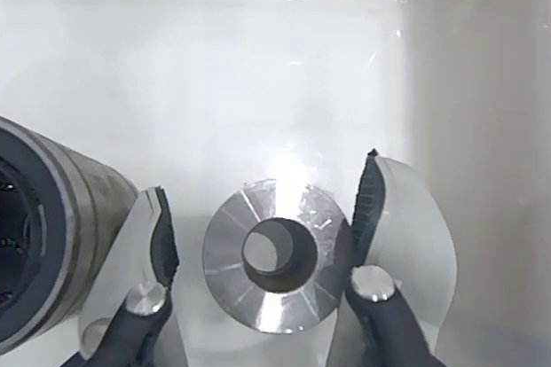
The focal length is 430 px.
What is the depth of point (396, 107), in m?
0.16
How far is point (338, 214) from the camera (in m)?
0.11
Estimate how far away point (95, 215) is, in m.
0.10
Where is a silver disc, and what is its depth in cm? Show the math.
Pixel: (276, 245)
Endpoints: (265, 331), (288, 184)
Span in pixels = √((288 - 265)² + (331 - 184)²) = 149 px
Actual span ≈ 3.7 cm
Distance = focal length · actual span / span in pixels = 430 · 3.7 / 149 = 10.7 cm
